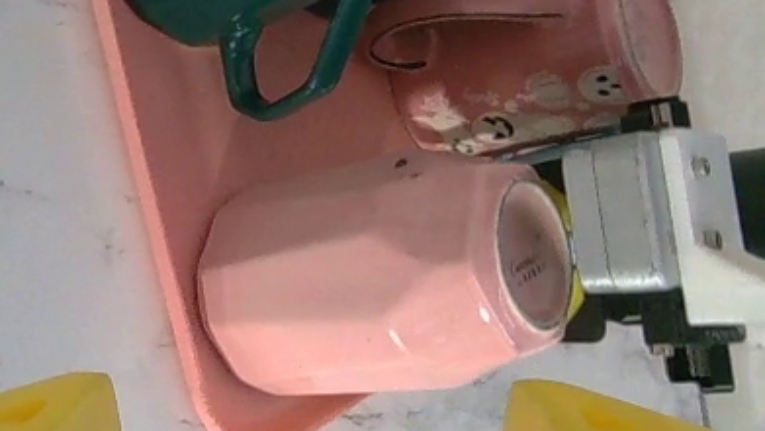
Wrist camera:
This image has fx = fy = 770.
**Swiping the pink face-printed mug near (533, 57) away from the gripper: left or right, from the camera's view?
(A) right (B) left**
(A) right

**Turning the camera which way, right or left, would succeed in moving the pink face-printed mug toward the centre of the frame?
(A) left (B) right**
(B) right

